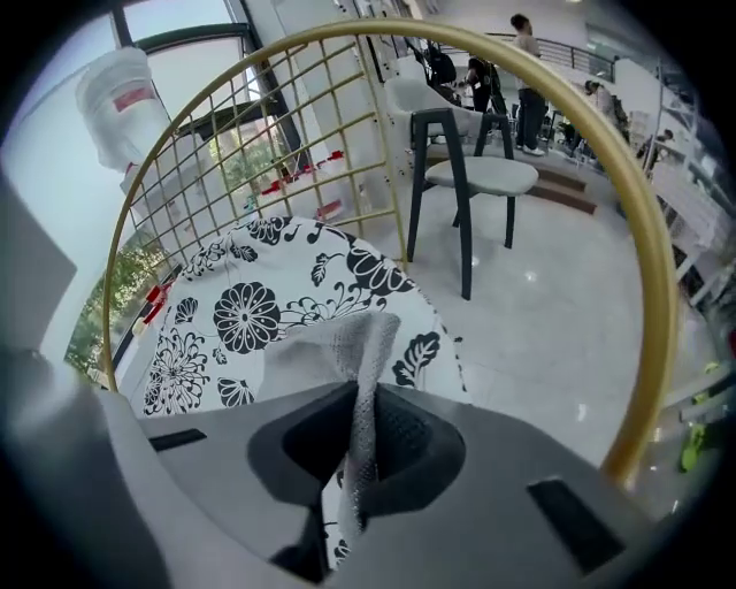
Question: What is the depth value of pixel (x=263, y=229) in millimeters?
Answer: 159mm

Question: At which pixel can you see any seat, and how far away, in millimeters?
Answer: (x=219, y=318), 183mm

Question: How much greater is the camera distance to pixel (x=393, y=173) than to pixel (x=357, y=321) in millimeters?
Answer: 1140mm

